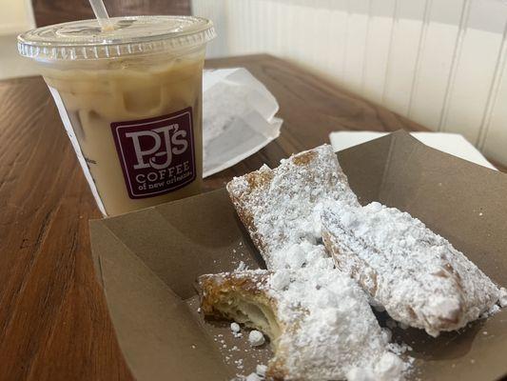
[INFO] the clear plastic cup depth estimate: 33.4 centimeters.
[INFO] depth at point [463, 186]: 35.4 centimeters.
[INFO] straight-line distance the pj's coffee logo at [156, 153] to the clear plastic cup at [128, 104]: 2.9 centimeters.
[INFO] estimated depth of the pj's coffee logo: 34.6 centimeters.
[INFO] how much farther point [460, 81] is than the plastic lid at [115, 39]: 15.1 centimeters.
[INFO] camera range to point [108, 64]: 32.5 centimeters.
[INFO] point [274, 276] distance from viewpoint: 30.4 centimeters.
[INFO] distance between the plastic lid at [115, 39] and point [274, 276]: 13.5 centimeters.
